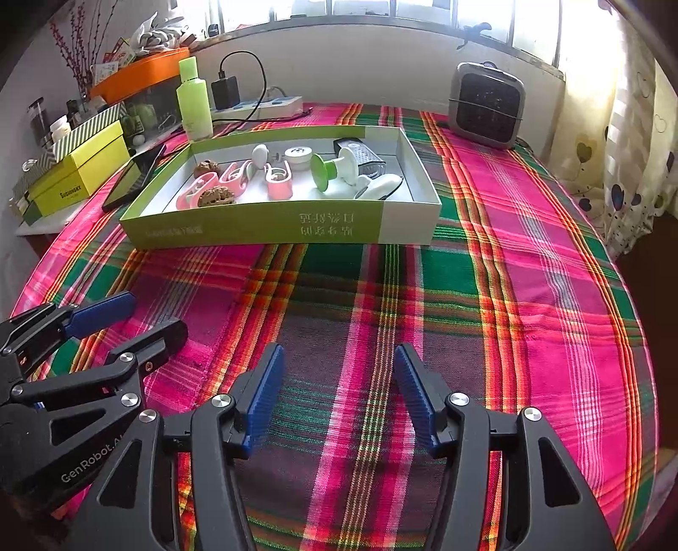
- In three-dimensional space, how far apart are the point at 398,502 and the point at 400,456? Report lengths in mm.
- 22 mm.
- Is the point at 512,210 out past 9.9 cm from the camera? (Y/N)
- Y.
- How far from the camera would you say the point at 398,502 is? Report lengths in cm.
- 8 cm.
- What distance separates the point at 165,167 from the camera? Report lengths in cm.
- 20 cm.
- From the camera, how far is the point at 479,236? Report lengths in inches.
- 7 in.
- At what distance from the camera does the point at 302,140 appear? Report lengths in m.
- 0.24 m.
